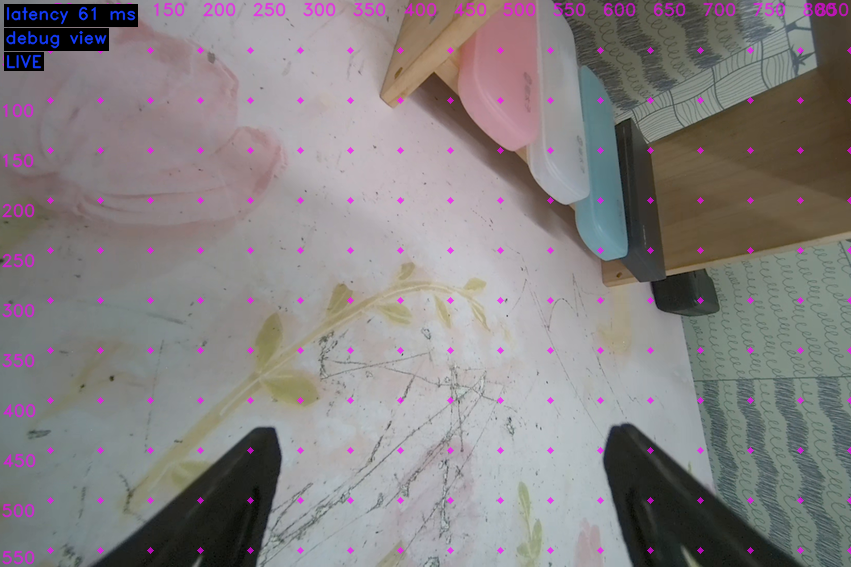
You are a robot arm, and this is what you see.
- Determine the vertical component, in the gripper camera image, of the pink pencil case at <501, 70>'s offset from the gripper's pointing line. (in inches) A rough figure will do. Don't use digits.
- Up by three inches.
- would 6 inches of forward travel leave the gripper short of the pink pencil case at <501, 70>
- Yes.
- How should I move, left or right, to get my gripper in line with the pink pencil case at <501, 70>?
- Right.
